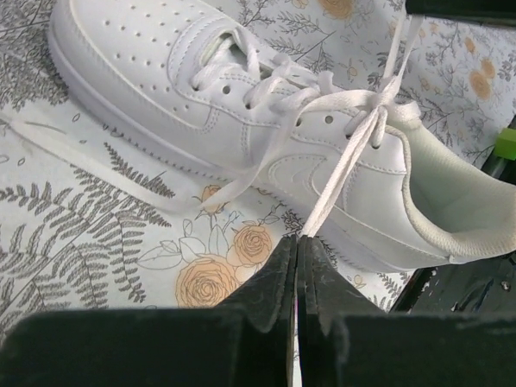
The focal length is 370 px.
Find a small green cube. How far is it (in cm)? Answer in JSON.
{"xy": [510, 141], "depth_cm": 42.6}
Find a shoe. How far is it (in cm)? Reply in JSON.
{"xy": [250, 122], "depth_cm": 19.6}
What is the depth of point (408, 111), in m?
0.197
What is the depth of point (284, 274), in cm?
9.9
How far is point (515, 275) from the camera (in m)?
0.386
